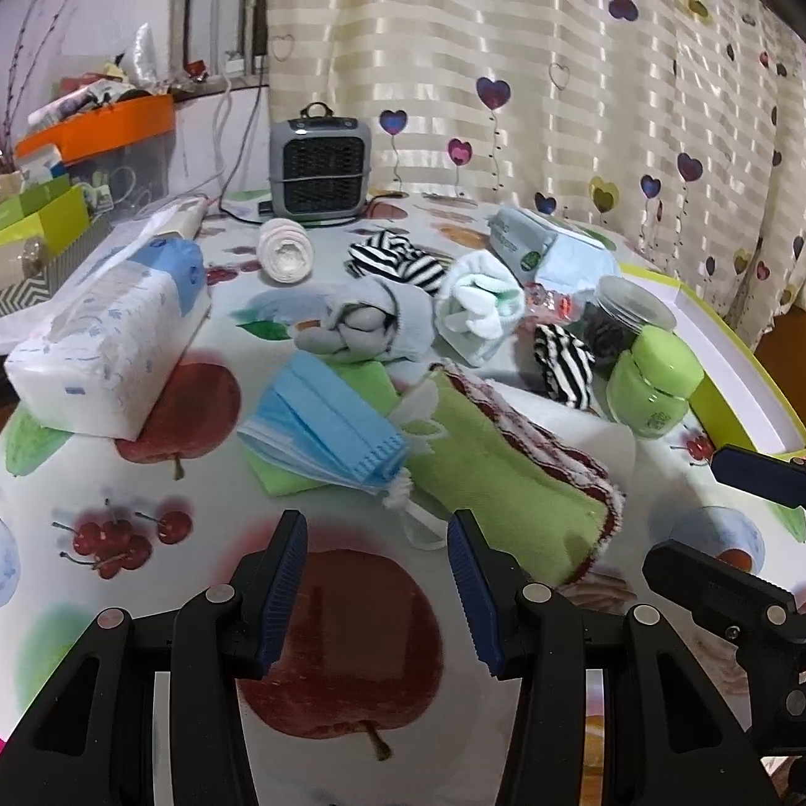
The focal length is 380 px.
Counting sideways only, which of the tissue pack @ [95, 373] or the blue face mask sits farther from the left side of the frame?
the blue face mask

Suppose the tissue pack and the blue face mask switched positions. On which side of the blue face mask would the tissue pack then be, left or right?
right

